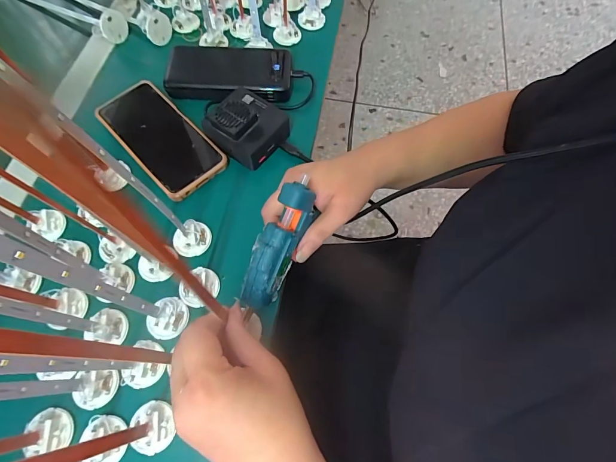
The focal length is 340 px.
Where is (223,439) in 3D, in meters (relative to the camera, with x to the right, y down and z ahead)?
(-0.051, 0.126, 0.203)

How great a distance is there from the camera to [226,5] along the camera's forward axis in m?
0.493

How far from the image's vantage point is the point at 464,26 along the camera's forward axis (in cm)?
154.6

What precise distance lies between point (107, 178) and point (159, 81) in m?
0.151

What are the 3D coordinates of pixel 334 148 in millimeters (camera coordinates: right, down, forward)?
(99, -316, 1281)

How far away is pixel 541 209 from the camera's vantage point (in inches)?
7.56

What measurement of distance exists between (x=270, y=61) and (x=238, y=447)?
0.413 meters

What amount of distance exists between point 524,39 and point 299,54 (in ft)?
5.201

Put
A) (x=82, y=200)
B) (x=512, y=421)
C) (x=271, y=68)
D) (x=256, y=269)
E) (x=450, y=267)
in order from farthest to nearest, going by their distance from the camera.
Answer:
(x=271, y=68) > (x=82, y=200) > (x=256, y=269) > (x=450, y=267) > (x=512, y=421)

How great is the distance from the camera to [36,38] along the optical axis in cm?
67.1

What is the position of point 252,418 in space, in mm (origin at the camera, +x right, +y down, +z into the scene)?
(-34, 113, 203)

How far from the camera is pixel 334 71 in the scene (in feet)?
4.718

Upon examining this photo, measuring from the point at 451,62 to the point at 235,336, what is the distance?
158.0cm

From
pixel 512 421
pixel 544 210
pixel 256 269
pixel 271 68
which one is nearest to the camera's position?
pixel 512 421

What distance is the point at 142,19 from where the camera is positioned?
0.462 metres

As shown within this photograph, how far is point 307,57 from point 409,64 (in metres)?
1.205

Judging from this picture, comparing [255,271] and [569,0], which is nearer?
[255,271]

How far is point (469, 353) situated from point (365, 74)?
1.435m

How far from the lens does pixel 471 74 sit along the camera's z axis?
1421mm

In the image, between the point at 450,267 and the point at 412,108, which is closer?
the point at 450,267

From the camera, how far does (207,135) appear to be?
1.289 feet

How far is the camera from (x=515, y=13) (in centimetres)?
160.0

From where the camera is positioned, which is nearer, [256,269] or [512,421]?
[512,421]
